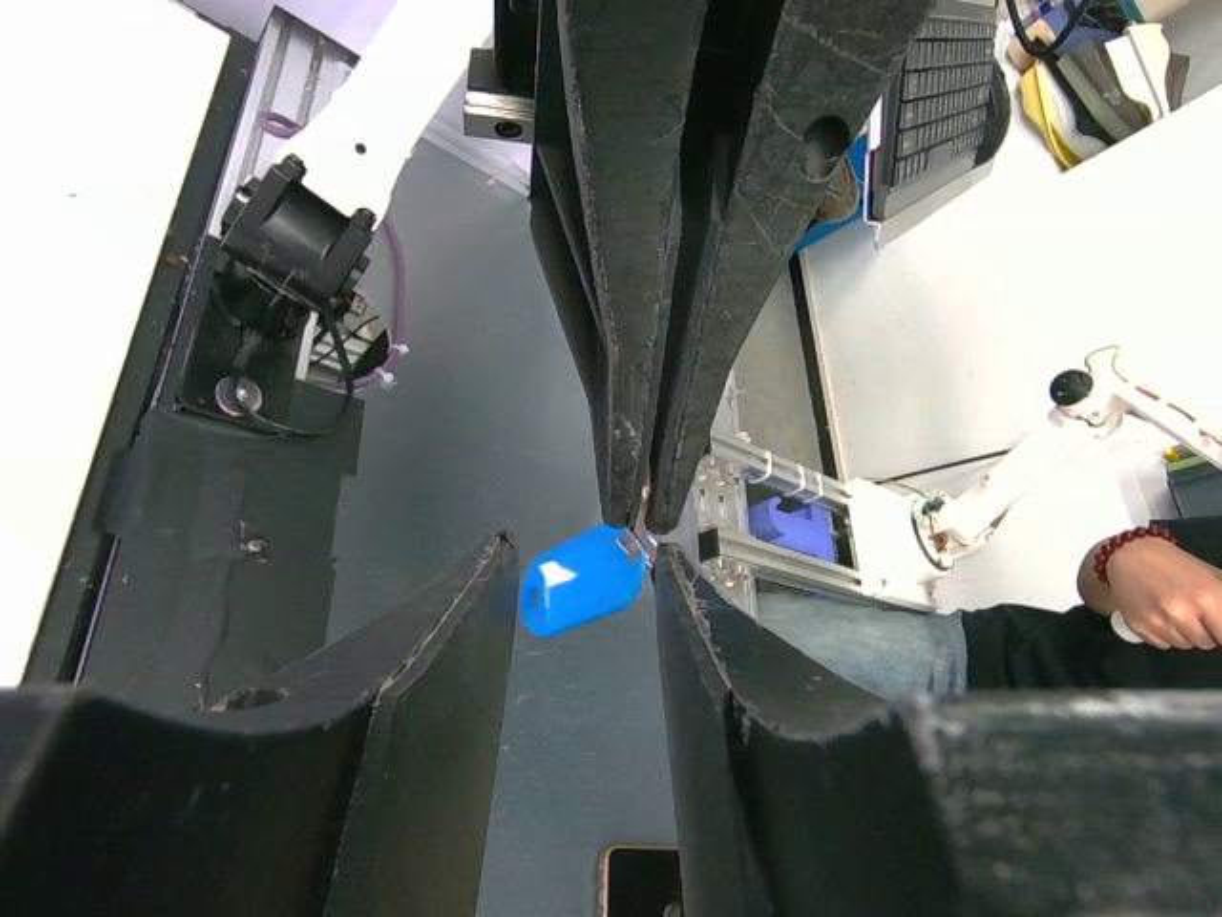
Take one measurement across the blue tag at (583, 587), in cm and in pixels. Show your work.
Real span ≈ 1.9 cm
Endpoints: (562, 545), (599, 618)
Span in pixels = sqrt((599 - 562)^2 + (618 - 545)^2) = 82 px
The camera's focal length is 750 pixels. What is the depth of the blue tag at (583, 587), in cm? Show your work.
Depth = focal length * real span / span in pixels = 750 * 1.9 / 82 = 17.4 cm
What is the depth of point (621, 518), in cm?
15.2
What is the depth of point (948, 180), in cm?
67.7
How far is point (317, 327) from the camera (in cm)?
57.6
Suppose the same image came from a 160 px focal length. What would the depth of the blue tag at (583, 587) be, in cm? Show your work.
Depth = focal length * real span / span in pixels = 160 * 1.9 / 82 = 3.7 cm
